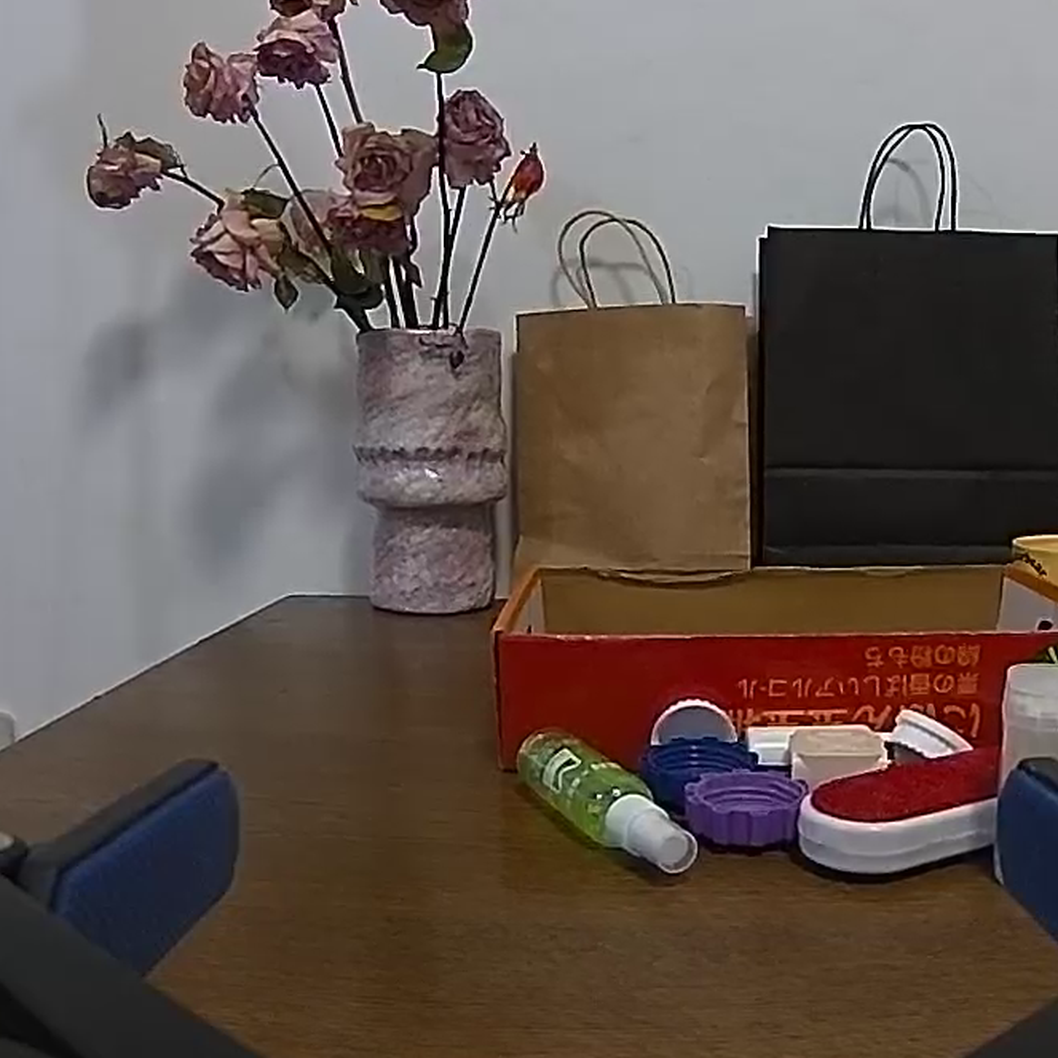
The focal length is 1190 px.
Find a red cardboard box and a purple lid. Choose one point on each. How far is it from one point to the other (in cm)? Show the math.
Red cardboard box: at (596, 653), depth ~ 56.9 cm
Purple lid: at (747, 811), depth ~ 46.9 cm
Gap across the image ~ 8.1 cm
Depth gap = 56.9 - 46.9 = 10.0 cm
Distance = sqrt(gap across the image**2 + depth gap**2) = sqrt(8.1**2 + 10.0**2) = 12.9 cm
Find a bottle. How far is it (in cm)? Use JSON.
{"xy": [596, 797], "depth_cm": 47.9}
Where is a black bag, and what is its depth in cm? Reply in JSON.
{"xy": [907, 351], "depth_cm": 95.4}
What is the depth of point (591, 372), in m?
1.033
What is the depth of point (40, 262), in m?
1.115
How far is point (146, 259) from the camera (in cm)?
110.7
